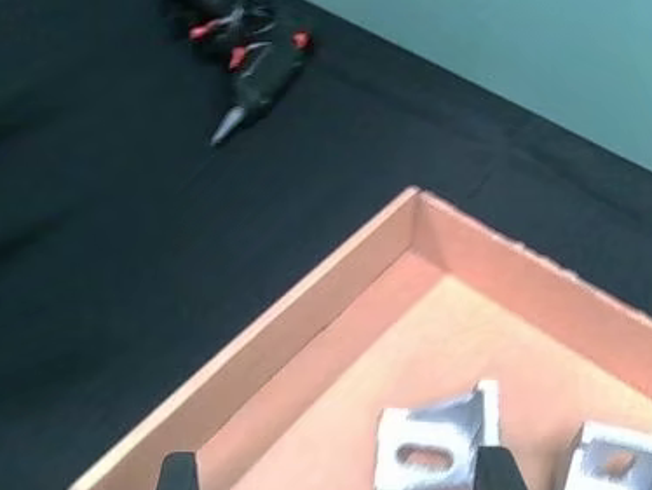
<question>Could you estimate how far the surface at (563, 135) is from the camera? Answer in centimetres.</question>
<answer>Somewhere near 41.6 cm.</answer>
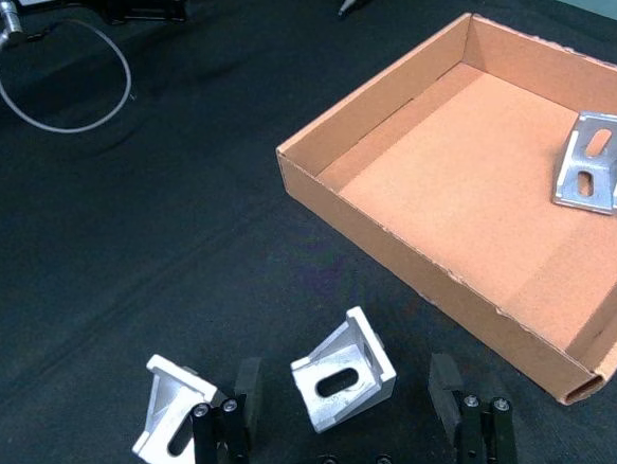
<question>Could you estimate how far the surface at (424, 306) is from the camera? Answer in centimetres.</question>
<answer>Somewhere near 22.9 cm.</answer>
